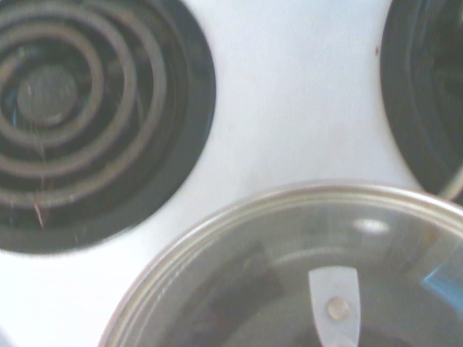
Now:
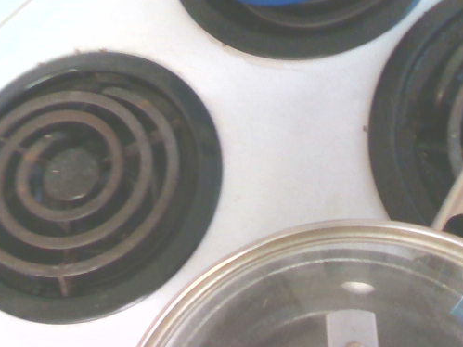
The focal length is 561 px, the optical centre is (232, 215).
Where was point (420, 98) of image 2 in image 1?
[441, 17]
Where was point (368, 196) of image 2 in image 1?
[376, 127]
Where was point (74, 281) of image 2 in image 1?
[52, 211]
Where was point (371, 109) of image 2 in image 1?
[385, 29]
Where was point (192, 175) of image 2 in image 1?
[182, 99]
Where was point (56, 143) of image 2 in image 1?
[30, 60]
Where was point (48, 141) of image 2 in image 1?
[22, 58]
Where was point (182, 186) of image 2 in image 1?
[170, 110]
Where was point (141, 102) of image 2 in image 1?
[126, 14]
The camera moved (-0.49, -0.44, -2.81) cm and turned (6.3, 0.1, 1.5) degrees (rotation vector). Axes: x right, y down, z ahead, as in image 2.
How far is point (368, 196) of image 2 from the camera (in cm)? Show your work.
In image 1: (376, 127)
Lens distortion: small
Corrected for the turn = (376, 127) rotated by (-6.3, -0.1, -1.5) degrees = (372, 186)
Parallax in y = 186 - 196 = -10 px
Pixels from centre = 186 - 215 = -29 px
Depth = (focal length × move down - pixels from centre × move ahead) / parallax = (561 × (-0.44) - (-29) × (-2.81)) / (-10) = (-246.84 - 81.49) / (-10) = -328.33 / (-10) = 32.8 cm
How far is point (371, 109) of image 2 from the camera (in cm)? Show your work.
In image 1: (385, 29)
Lens distortion: small
Corrected for the turn = (385, 29) rotated by (-6.3, -0.1, -1.5) degrees = (375, 92)
Parallax in y = 92 - 109 = -17 px
Pixels from centre = 92 - 215 = -123 px
Depth = (focal length × move down - pixels from centre × move ahead) / parallax = (561 × (-0.44) - (-123) × (-2.81)) / (-17) = (-246.84 - 345.63) / (-17) = -592.47 / (-17) = 34.9 cm
